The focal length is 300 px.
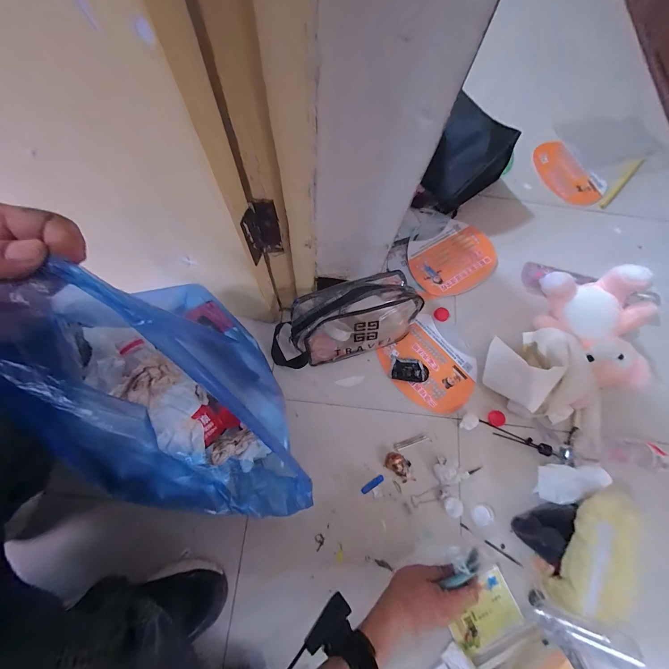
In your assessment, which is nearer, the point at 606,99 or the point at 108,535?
the point at 108,535

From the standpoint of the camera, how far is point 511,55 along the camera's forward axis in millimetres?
754

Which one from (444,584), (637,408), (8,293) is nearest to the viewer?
(8,293)

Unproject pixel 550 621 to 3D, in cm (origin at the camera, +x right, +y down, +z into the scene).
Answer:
(33.4, 44.4, 46.0)

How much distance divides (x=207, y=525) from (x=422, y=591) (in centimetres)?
35.9

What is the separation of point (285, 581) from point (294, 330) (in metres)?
0.43

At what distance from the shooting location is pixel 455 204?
0.71 m

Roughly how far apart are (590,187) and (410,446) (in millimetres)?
780

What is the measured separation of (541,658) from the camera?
0.43 meters

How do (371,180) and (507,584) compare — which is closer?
(371,180)

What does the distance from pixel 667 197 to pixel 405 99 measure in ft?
2.87

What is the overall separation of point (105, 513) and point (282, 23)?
704 millimetres

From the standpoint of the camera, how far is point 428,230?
0.71 meters

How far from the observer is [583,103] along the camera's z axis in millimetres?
829

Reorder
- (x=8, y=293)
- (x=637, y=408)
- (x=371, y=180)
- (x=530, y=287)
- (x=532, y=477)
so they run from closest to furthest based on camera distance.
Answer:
(x=8, y=293) → (x=371, y=180) → (x=532, y=477) → (x=530, y=287) → (x=637, y=408)

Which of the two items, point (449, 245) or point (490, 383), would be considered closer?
point (490, 383)

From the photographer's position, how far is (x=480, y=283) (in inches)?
26.60

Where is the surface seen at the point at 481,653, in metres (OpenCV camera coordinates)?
(0.232, 0.503, 0.470)

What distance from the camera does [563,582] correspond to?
468 millimetres

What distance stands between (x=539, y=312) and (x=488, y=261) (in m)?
0.16

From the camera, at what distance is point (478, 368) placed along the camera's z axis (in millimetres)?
625

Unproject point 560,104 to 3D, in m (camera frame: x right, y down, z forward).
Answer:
(0.627, -0.639, 0.828)

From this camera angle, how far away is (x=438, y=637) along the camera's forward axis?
0.48m
